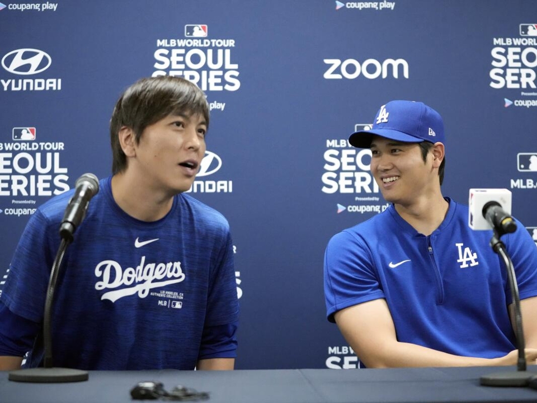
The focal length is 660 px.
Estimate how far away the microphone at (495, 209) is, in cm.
140.2
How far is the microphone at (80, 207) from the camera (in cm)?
132.6
